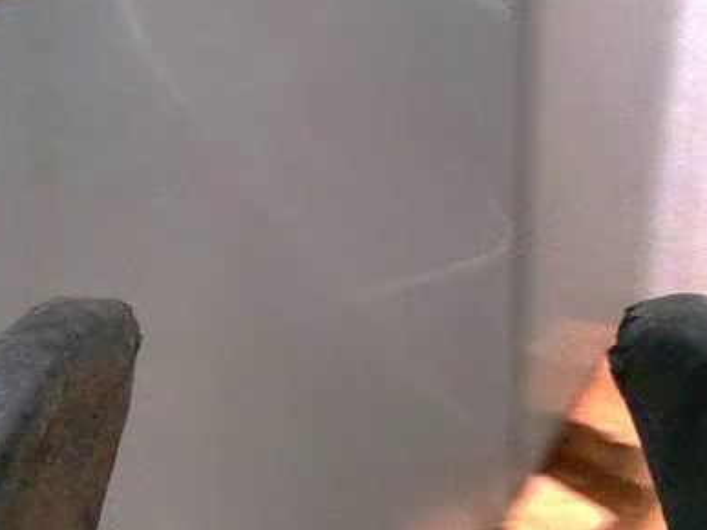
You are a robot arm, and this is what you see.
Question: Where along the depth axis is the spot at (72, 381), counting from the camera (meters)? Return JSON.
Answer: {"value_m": 0.073}

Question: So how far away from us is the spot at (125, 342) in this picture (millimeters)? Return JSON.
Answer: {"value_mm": 94}

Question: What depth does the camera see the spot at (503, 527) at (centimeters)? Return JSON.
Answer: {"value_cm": 76.4}

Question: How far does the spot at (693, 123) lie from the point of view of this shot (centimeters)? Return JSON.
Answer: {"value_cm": 83.1}

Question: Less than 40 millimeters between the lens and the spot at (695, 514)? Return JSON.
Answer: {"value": false}

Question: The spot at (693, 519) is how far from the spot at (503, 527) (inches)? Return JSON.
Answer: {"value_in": 28.7}

